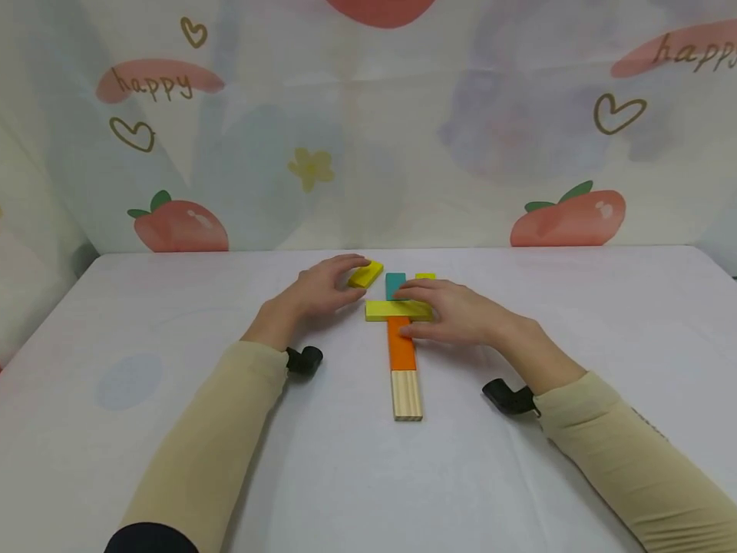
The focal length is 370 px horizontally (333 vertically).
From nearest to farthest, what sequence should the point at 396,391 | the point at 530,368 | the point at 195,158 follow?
the point at 530,368 → the point at 396,391 → the point at 195,158

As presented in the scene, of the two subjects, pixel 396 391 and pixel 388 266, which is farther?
pixel 388 266

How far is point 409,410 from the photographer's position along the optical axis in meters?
0.40

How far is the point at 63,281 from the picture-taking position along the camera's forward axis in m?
0.57

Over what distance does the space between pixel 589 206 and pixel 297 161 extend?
1.402 ft

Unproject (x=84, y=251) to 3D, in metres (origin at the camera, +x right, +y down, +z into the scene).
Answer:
(-0.517, -0.051, 0.636)

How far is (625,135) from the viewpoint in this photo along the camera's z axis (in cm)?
49.0

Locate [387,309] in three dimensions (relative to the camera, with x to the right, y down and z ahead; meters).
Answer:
(0.026, 0.050, 0.512)

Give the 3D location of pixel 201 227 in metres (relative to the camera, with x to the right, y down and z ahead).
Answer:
(-0.278, -0.090, 0.596)

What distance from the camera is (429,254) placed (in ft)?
2.00

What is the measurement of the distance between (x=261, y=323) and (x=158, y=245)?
335mm

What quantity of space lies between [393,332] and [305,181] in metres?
0.26

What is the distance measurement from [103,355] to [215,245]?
25.2 centimetres

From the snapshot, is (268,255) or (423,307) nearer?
(423,307)

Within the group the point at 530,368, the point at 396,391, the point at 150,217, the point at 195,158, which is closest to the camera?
the point at 530,368

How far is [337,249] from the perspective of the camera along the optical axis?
62.1cm

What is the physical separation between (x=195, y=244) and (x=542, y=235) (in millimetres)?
571

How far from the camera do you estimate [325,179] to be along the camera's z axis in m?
0.52

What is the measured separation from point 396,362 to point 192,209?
0.41 m

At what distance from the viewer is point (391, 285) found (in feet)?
1.81

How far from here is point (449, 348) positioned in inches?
18.93

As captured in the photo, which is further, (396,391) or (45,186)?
(45,186)

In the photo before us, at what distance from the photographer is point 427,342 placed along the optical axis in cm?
48.6
